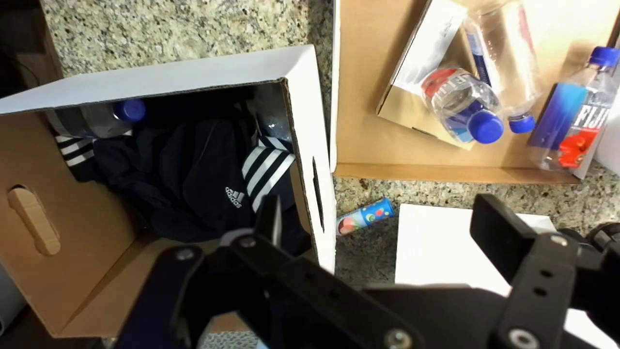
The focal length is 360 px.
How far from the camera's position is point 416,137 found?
1.929 ft

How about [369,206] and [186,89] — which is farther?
[369,206]

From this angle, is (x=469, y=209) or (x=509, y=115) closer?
(x=509, y=115)

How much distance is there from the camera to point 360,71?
547mm

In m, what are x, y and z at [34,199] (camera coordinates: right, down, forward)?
(-0.356, 0.032, 0.454)

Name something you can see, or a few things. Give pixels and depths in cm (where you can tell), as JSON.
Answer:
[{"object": "shallow tray", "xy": [363, 87], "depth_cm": 55.8}, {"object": "standing water bottle", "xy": [460, 105]}]

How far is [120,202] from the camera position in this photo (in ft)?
2.131

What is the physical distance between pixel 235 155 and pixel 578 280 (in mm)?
398

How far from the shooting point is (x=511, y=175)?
23.02 inches

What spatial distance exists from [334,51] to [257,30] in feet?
0.402

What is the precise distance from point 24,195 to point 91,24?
0.911 ft

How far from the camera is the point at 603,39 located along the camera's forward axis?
1.651 ft

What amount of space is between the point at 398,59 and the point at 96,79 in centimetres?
42.8

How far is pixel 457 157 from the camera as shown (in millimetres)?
600

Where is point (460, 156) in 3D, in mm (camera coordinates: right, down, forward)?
(250, -32, 598)

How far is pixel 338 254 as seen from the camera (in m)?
0.717

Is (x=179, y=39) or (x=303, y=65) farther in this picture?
(x=179, y=39)

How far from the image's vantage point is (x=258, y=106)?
1.567 ft
